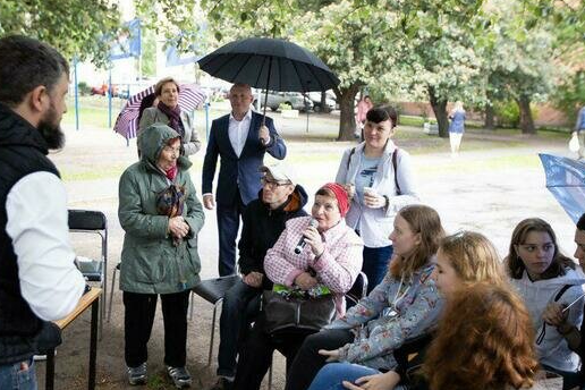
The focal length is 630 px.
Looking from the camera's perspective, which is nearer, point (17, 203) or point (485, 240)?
point (17, 203)

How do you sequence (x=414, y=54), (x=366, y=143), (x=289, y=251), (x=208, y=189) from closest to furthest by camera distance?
(x=289, y=251), (x=366, y=143), (x=208, y=189), (x=414, y=54)

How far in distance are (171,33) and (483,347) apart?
742 cm

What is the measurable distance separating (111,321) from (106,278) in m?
0.40

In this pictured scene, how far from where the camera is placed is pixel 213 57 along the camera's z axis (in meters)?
4.92

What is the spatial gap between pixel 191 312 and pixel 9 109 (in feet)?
12.1

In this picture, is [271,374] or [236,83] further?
[236,83]

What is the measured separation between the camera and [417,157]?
1904 cm

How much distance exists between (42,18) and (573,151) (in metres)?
17.5

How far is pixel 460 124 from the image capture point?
750 inches

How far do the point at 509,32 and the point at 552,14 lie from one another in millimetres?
668

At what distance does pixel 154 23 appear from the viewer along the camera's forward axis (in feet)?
28.4

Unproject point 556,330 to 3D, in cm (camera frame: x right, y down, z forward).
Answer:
(133, 68, 319)

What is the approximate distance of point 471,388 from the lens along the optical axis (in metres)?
2.00

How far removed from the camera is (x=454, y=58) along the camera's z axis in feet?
69.4

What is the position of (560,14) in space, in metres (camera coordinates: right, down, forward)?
(2.24, -1.51, 5.41)

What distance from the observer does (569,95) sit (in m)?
29.3

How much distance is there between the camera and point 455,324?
2.07 metres

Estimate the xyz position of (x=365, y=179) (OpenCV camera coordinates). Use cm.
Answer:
(52, -11, 454)

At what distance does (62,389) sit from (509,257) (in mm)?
2856

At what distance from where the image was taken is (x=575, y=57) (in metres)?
25.8

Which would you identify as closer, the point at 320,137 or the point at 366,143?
the point at 366,143

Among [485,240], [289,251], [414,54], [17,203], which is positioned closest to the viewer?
[17,203]
